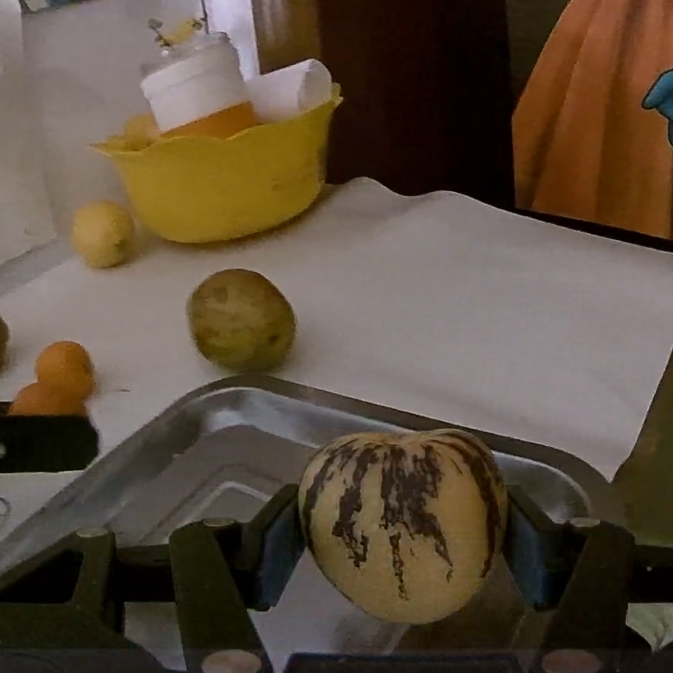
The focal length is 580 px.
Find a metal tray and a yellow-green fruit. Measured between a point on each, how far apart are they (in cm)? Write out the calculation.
Metal tray: pixel (221, 452), depth: about 24.5 cm
Yellow-green fruit: pixel (402, 519), depth: about 11.3 cm
Difference across the image: about 8.0 cm
Depth difference = 24.5 - 11.3 = 13.2 cm
Straight-line distance = sqrt(difference across the image^2 + depth difference^2) = sqrt(8.0^2 + 13.2^2) = 15.4 cm
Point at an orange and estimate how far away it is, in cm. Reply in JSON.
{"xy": [62, 365], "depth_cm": 27.4}
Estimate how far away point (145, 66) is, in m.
0.40
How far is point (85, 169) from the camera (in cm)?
45.3
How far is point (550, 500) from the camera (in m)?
0.19
